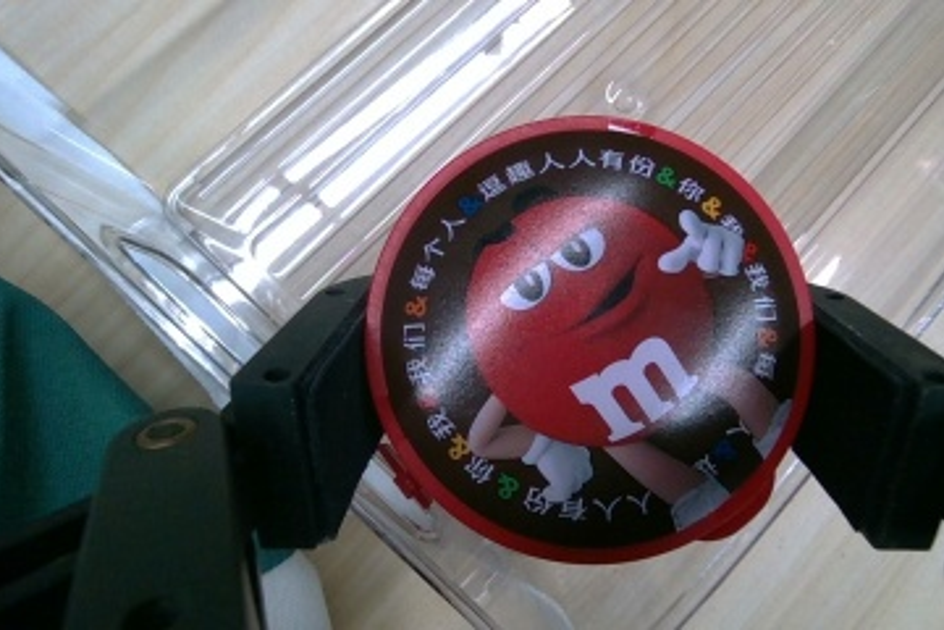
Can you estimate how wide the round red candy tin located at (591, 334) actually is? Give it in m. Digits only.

0.058

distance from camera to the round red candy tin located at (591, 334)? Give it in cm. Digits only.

7.0

